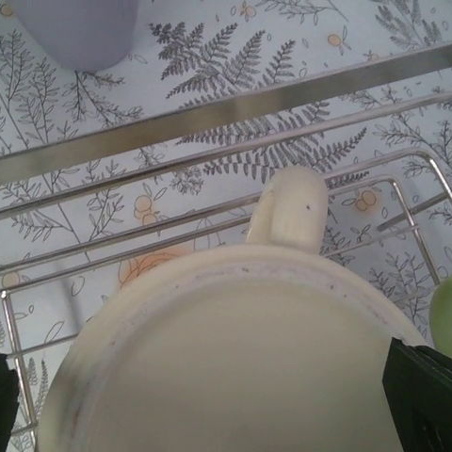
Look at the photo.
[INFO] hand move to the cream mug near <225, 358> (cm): 0.4 to the right, 0.4 up and 0.1 forward
